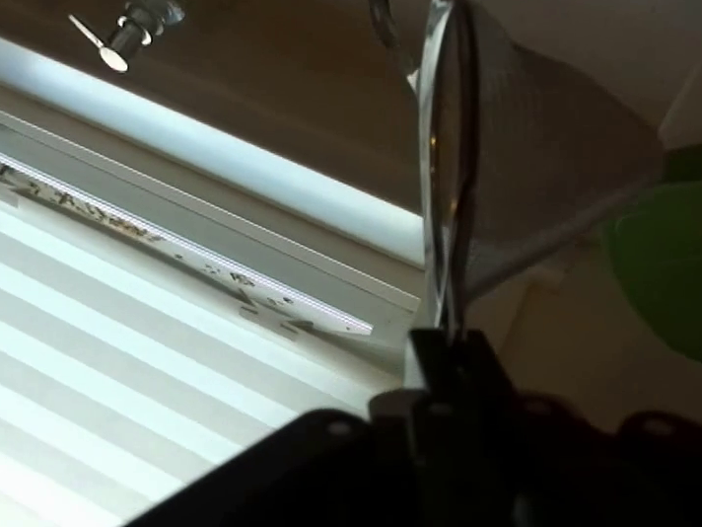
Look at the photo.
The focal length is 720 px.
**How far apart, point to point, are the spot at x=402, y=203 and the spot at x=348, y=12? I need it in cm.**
about 21.4 cm

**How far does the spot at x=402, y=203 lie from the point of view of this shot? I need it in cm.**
about 70.1 cm

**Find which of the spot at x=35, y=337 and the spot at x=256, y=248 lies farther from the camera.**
the spot at x=256, y=248

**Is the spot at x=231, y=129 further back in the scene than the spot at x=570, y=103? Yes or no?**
yes

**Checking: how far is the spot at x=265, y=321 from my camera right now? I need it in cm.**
about 72.5 cm

